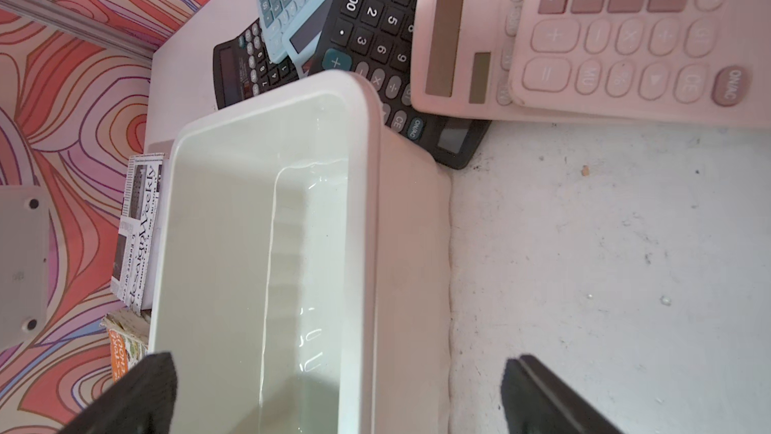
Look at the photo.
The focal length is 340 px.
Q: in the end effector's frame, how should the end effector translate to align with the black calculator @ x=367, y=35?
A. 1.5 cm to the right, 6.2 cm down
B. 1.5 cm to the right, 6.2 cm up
B

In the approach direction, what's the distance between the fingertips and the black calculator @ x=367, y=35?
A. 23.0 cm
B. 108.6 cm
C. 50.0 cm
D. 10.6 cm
A

